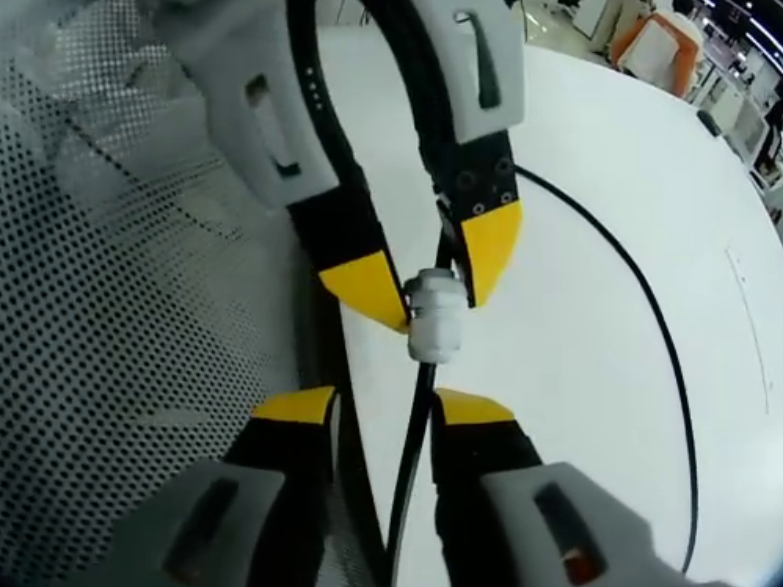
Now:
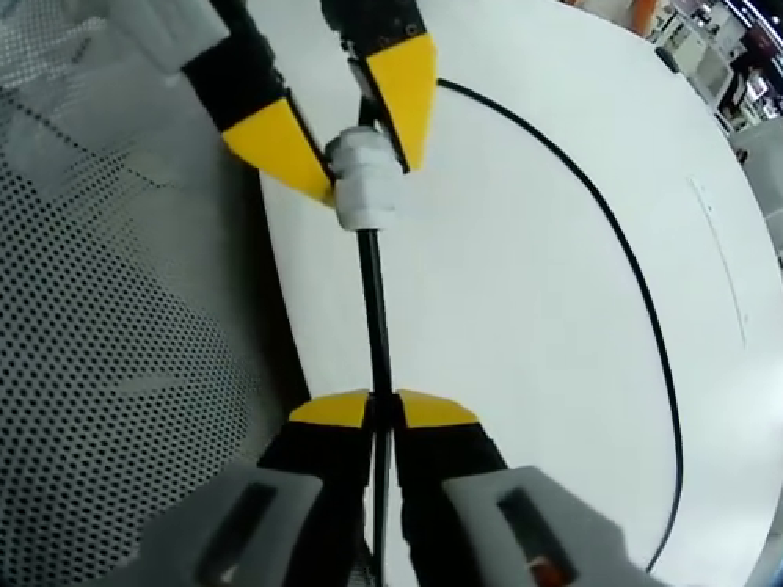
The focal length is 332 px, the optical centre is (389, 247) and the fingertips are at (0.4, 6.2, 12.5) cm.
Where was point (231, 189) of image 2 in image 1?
[286, 243]
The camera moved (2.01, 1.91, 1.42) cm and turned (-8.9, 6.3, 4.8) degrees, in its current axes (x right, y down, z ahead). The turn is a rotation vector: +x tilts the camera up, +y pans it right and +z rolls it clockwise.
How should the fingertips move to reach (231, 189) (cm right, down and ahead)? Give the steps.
Same point in image 1: (286, 243)
Lens distortion: too large to triangulate
Depth: about 19.6 cm
Right of the camera: about -10.3 cm
Down from the camera: about -3.8 cm
Offset = (right, down, depth) - fingertips = (-10.3, -3.8, 19.6) - (0.4, 6.2, 12.5) = (-10.7, -10.0, 7.1) cm
If I closed now, would that point be between the fingertips? no
